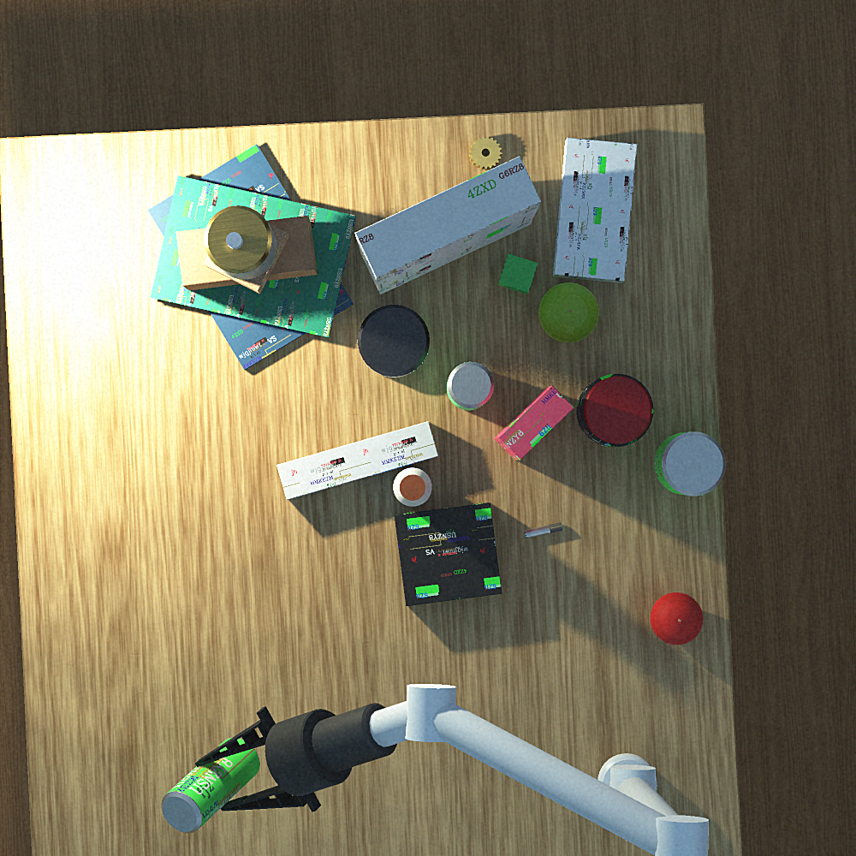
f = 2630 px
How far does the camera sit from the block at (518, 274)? 3.10 m.
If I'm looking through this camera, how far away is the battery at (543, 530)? 3.12 m.
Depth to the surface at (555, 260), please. 3.10 m.
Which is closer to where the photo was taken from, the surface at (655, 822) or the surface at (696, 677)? The surface at (655, 822).
